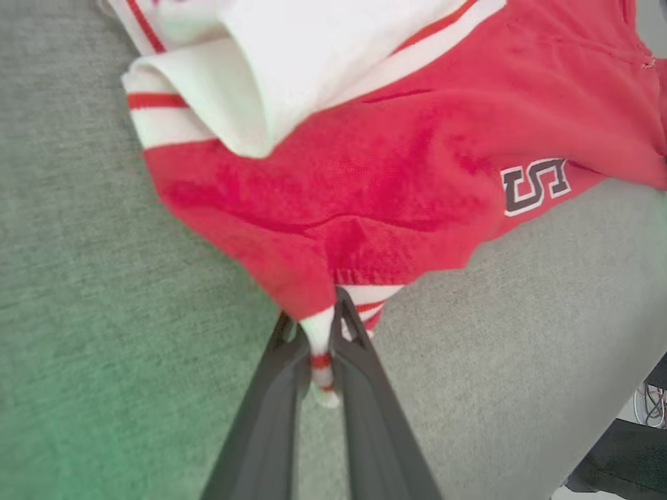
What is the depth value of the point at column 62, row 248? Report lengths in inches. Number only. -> 4.0
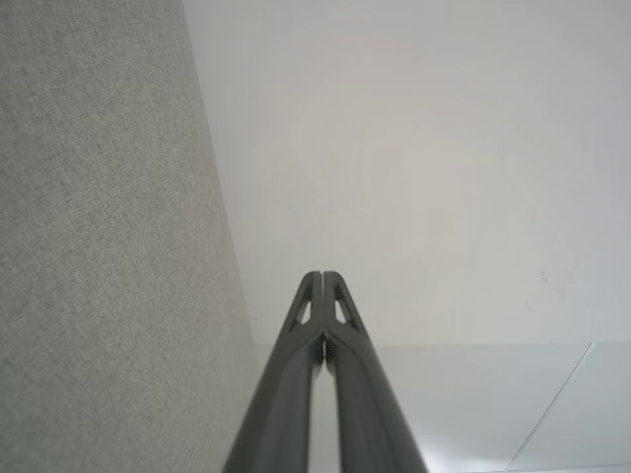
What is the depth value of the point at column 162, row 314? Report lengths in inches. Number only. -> 10.1
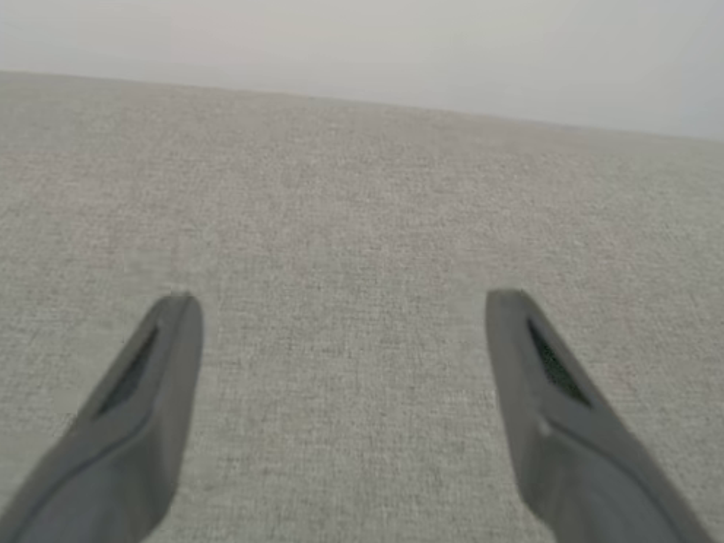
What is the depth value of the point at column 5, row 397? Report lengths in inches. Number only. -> 9.3
